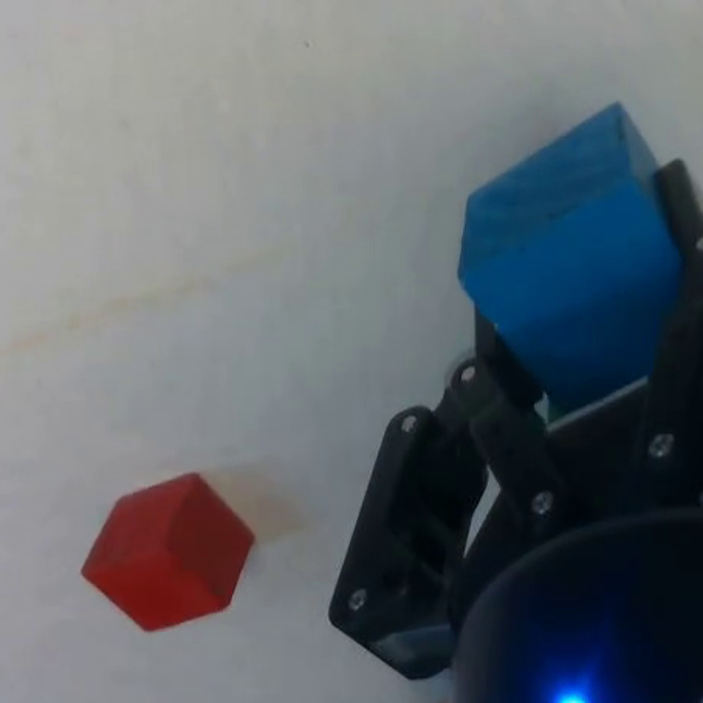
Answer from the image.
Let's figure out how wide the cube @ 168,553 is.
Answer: 7.7 cm.
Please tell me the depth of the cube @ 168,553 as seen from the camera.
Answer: 42.4 cm.
